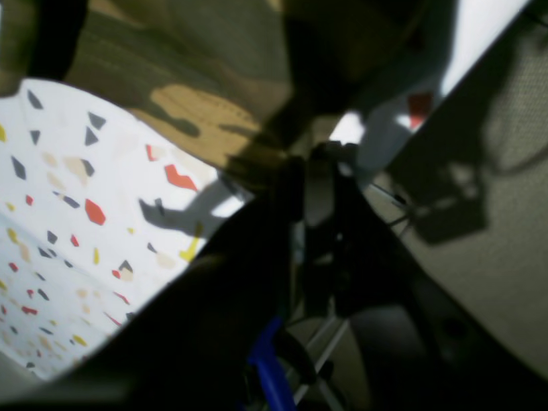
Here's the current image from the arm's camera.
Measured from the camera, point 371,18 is 3.5 inches away.
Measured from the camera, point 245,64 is 4.3 inches away.
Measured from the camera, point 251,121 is 4.7 inches away.
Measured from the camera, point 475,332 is 2.3 inches away.
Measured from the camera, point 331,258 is 3.5 inches away.
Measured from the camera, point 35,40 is 5.5 inches away.
